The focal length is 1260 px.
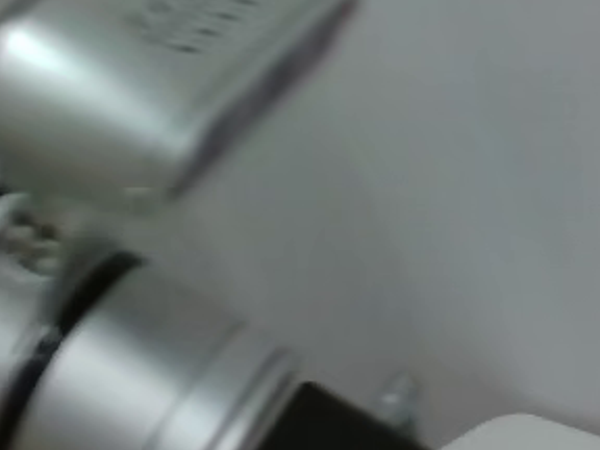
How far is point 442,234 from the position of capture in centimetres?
83.9

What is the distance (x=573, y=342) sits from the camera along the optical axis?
78.0 centimetres

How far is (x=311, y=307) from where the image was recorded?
3.401ft

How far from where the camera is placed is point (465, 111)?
0.749 meters

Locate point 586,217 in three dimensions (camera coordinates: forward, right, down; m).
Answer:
(0.711, 0.161, -0.004)

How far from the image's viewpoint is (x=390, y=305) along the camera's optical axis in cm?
93.7

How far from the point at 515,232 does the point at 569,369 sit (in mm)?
97

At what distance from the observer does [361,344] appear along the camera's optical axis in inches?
39.36

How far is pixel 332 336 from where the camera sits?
3.393 ft

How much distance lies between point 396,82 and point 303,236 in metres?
0.234

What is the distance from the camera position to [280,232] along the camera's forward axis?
1011 millimetres

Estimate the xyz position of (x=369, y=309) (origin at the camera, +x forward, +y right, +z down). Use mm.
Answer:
(964, 53, 64)

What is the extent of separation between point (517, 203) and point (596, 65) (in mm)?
136

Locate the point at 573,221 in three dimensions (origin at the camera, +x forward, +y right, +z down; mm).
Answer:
(721, 156, -2)

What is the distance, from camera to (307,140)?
2.970ft

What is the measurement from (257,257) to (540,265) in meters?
0.349
